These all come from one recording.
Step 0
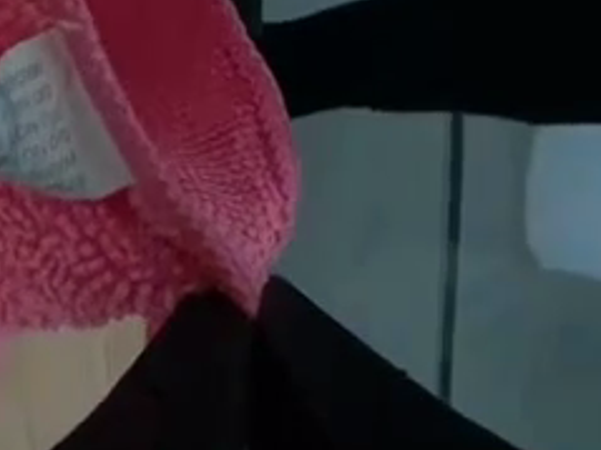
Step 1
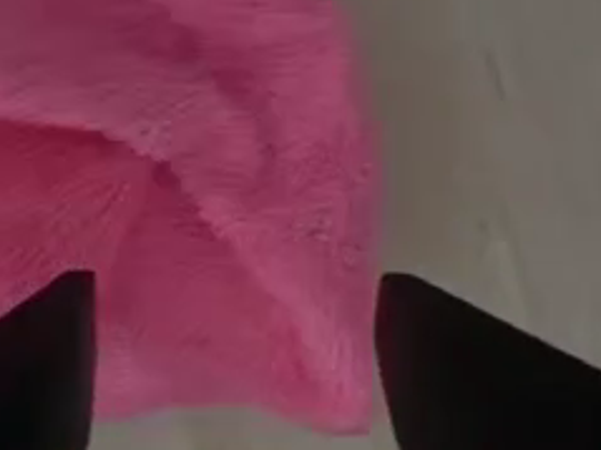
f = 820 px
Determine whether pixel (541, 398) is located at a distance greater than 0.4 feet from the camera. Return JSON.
{"answer": false}

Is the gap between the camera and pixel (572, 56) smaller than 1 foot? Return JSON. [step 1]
{"answer": true}

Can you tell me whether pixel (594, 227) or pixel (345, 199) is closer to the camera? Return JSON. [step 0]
{"answer": "pixel (345, 199)"}

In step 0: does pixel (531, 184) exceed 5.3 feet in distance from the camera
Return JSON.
{"answer": true}

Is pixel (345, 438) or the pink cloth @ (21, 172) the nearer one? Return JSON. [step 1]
{"answer": "pink cloth @ (21, 172)"}

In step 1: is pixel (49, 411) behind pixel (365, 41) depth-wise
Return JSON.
{"answer": false}

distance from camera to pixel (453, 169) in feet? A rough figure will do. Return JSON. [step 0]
{"answer_ft": 8}

